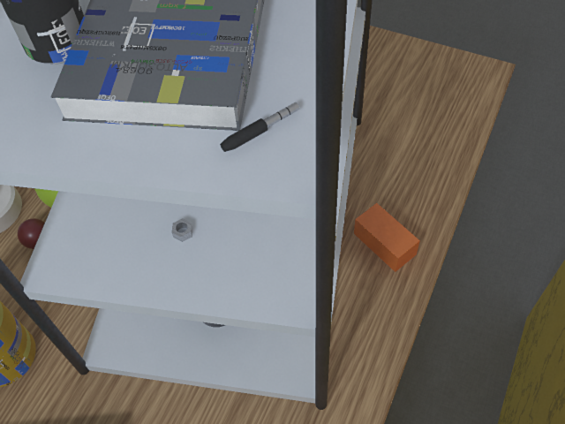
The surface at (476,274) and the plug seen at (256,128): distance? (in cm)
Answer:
Roughly 146.4 centimetres.
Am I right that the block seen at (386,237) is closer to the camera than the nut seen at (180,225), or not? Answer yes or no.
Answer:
No.
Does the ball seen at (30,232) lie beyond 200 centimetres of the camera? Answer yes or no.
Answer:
No.
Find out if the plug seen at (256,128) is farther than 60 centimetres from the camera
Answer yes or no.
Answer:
No.
